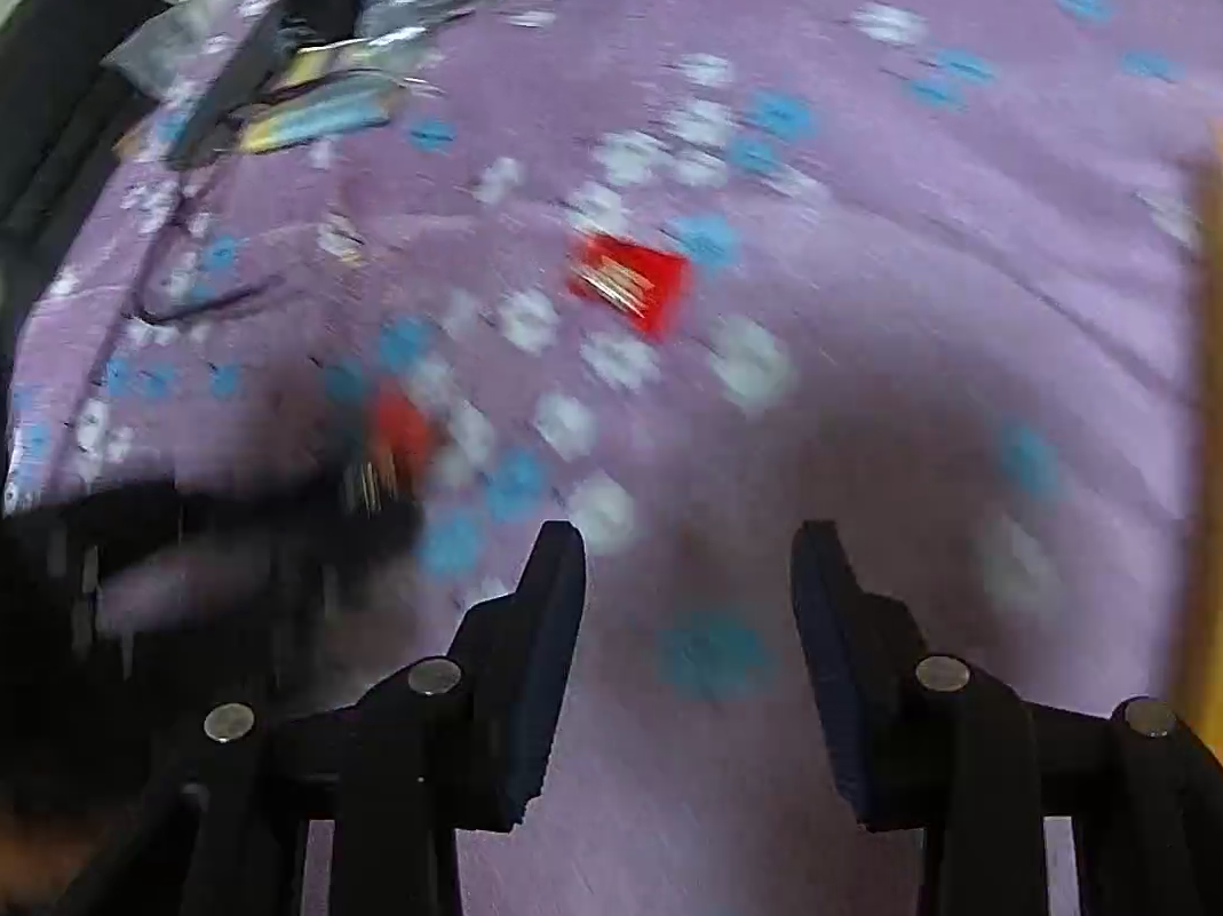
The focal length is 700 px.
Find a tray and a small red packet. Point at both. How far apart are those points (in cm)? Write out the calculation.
Tray: pixel (1221, 456), depth: about 15.2 cm
Small red packet: pixel (632, 279), depth: about 23.0 cm
Gap in the image plane: about 17.4 cm
Depth gap = 23.0 - 15.2 = 7.8 cm
Total distance = sqrt(gap in the image plane^2 + depth gap^2) = sqrt(17.4^2 + 7.8^2) = 19.1 cm
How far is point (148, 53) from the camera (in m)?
0.760
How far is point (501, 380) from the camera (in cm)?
22.7
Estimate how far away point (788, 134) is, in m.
0.251
